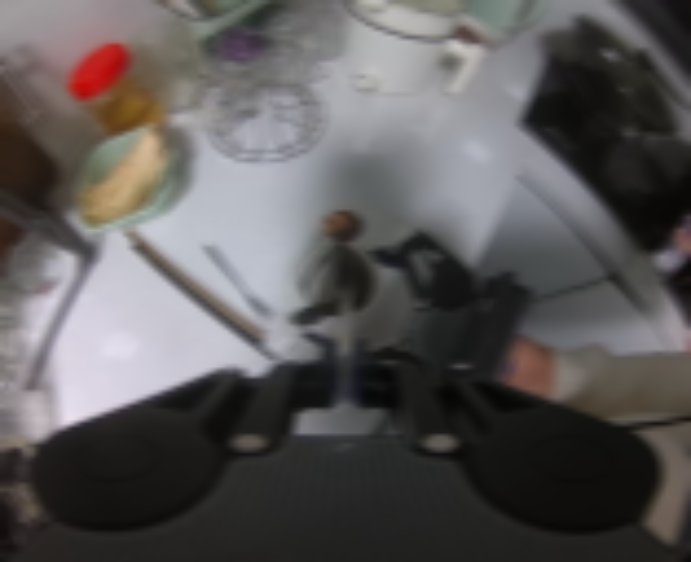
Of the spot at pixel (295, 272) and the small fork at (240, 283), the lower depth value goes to the spot at pixel (295, 272).
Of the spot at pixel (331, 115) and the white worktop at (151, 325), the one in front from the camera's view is the white worktop at (151, 325).
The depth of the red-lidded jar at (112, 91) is 28.2 cm.
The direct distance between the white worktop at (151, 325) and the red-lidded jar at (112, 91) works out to 30.6 cm.
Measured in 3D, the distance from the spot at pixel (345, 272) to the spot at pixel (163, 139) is 28.1 cm.
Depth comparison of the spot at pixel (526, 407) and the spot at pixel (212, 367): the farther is the spot at pixel (212, 367).
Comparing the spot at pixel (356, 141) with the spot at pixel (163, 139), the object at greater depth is the spot at pixel (356, 141).
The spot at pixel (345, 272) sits 26.2 cm from the camera.
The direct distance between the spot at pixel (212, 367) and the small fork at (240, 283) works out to 10.7 cm.
